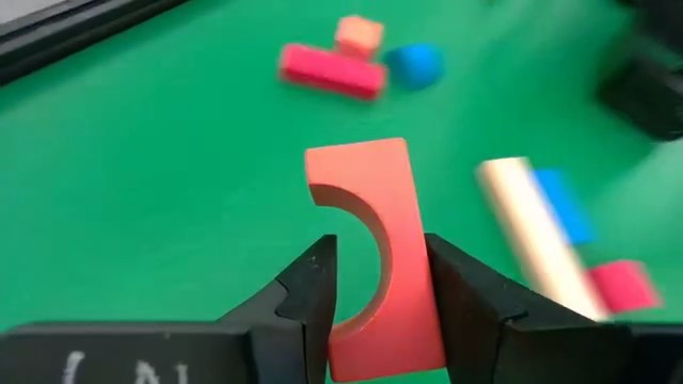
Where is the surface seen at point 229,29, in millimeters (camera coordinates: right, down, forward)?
(-89, -130, 269)

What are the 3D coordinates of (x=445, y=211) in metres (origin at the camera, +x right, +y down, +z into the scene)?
(0.070, 0.011, 0.240)

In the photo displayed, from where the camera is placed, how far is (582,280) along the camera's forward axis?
0.723 ft

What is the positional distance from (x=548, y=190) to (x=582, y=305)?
0.083 m

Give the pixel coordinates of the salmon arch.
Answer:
(375, 240)

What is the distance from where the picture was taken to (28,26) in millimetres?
210

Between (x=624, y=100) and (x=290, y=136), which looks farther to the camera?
(x=624, y=100)

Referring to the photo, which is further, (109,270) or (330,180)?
(109,270)

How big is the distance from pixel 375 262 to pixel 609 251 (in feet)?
0.617

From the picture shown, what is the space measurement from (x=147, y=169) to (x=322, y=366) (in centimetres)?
17.5

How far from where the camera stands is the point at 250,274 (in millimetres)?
190

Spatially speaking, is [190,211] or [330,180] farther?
[190,211]

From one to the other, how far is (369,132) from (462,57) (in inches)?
5.57

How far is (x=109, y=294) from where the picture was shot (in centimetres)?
16.9

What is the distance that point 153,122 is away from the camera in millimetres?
217

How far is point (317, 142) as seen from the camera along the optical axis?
241 mm

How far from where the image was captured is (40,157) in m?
0.191

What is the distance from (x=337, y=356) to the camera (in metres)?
0.081
